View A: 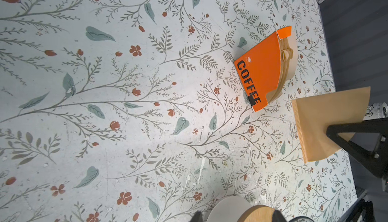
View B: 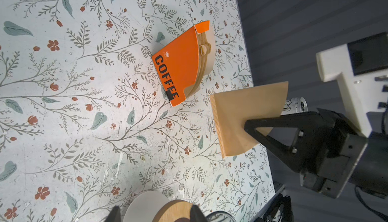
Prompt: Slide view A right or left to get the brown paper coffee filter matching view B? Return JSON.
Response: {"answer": "left"}

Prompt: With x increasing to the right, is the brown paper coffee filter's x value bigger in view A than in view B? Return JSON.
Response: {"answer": "yes"}

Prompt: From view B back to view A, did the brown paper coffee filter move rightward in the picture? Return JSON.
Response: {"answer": "yes"}

